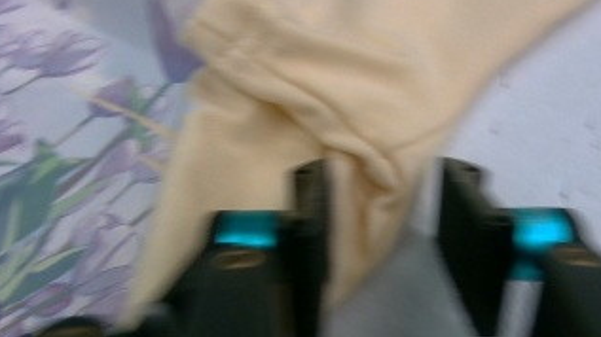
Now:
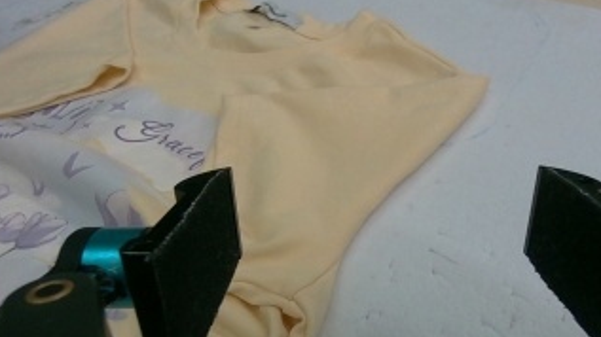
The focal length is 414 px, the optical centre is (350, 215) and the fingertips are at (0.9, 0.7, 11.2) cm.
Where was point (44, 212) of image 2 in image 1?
[73, 32]
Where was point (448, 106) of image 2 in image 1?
out of view
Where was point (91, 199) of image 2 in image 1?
[138, 6]
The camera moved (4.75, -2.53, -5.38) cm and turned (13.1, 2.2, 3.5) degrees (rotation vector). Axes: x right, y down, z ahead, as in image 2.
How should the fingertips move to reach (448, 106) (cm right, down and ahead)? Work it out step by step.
Same point in image 1: out of view, so can't triangulate
Estimated depth ≈ 23.9 cm
Right of the camera = (x - centre x) * depth / focal length = (448 - 350) * 23.9 / 414 = 5.7 cm
Down from the camera = (y - centre y) * depth / focal length = (106 - 215) * 23.9 / 414 = -6.3 cm
From the fingertips = (right, down, depth) - fingertips = (5.7, -6.3, 23.9) - (0.9, 0.7, 11.2) = (4.8, -7.0, 12.7) cm
Between the fingers? no
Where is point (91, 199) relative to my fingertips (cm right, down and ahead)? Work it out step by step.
Same point in image 1: (138, 6)
Lens distortion: small
Without the rotation = (138, 6) rotated by (-13.1, -2.2, -3.5) degrees = (126, 124)
Shift in y = 124 - 199 = -75 px
Pixels from centre = 124 - 215 = -91 px
Depth = (focal length * move down - pixels from centre * move ahead) / shift = (414 * (-2.53) - (-91) * (-5.38)) / (-75) = (-1047.42 - 489.58) / (-75) = -1537 / (-75) = 20.5 cm
Right of the camera = (x - centre x) * depth / focal length = (91 - 350) * 20.5 / 414 = -12.8 cm
Down from the camera = (y - centre y) * depth / focal length = (199 - 215) * 20.5 / 414 = -0.8 cm
From the fingertips = (right, down, depth) - fingertips = (-12.8, -0.8, 20.5) - (0.9, 0.7, 11.2) = (-13.7, -1.5, 9.3) cm
Between the fingers? no
